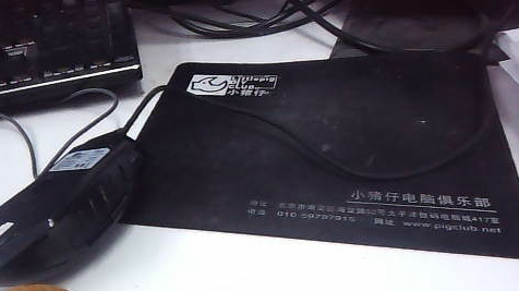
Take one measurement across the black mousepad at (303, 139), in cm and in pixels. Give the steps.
Physical size ≈ 24.8 cm
Edge pixels: (143, 125), (511, 158)
Apparent size = √((511 − 143)² + (158 − 125)²) = 369 px
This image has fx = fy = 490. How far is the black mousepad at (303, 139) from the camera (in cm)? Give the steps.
Depth = focal length × physical size ÷ apparent size = 490 × 24.8 ÷ 369 = 32.9 cm
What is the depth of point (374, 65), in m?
0.40
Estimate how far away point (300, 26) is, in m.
0.48
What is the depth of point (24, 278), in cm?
23.9
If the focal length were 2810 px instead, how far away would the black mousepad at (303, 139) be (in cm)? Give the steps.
Depth = focal length × physical size ÷ apparent size = 2810 × 24.8 ÷ 369 = 188.9 cm
